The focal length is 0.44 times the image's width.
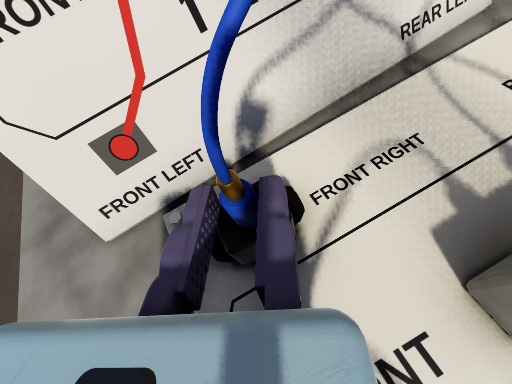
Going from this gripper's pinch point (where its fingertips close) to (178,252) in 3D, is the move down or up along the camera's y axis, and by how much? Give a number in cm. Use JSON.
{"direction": "down", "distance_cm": 2.4}

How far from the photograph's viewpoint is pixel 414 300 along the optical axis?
0.412ft

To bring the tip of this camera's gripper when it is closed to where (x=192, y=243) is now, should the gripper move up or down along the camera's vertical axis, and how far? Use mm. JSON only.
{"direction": "down", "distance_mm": 21}

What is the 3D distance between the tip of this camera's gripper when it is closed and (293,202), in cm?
2.5

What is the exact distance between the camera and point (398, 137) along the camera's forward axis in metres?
0.171

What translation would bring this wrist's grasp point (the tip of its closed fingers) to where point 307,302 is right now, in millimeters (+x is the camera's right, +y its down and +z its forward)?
(27, 65, 17)

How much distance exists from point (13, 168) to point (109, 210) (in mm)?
2137

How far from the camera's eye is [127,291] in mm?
180

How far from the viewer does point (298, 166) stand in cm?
17.7

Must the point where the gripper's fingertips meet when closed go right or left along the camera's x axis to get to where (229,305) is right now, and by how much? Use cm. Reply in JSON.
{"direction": "left", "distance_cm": 1.8}

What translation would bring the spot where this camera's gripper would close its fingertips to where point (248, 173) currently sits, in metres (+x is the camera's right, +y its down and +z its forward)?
(-0.008, -0.013, 0.065)

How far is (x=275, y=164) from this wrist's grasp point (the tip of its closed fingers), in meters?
0.068

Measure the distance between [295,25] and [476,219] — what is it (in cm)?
17.7

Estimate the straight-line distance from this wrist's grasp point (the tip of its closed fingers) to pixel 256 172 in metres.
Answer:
0.065

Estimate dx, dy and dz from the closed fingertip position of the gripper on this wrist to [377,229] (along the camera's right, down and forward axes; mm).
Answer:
(72, 25, 27)

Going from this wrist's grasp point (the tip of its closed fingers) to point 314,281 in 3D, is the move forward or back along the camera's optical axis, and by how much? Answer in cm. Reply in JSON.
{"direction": "forward", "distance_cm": 2.1}

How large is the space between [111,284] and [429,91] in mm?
289

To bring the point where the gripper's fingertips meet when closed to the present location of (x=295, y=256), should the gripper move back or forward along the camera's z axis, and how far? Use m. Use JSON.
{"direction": "back", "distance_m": 0.038}

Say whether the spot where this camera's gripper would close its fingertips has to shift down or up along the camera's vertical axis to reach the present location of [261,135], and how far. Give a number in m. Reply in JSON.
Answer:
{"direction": "up", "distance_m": 0.048}

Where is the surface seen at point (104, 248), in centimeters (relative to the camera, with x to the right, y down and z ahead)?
(-12.9, 4.8, 20.1)
